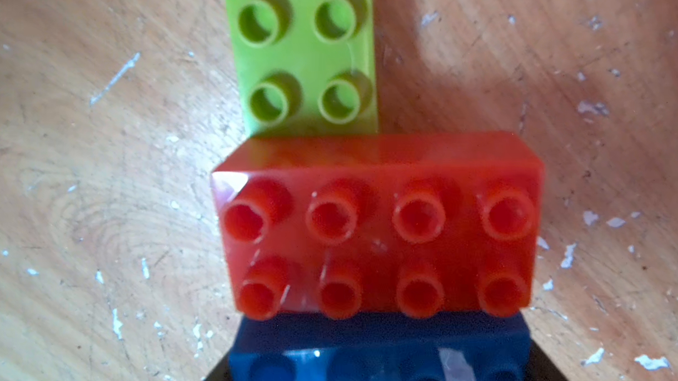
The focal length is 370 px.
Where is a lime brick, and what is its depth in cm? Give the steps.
Pixel: (303, 24)
Endpoints: (235, 60), (374, 54)
Size in pixels = √((374 - 235)² + (60 - 54)²) = 139 px
Physical size ≈ 3.1 cm
Depth = focal length · physical size / size in pixels = 370 · 3.1 / 139 = 8.3 cm
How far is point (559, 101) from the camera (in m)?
0.104
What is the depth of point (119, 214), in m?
0.119
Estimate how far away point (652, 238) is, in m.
0.117
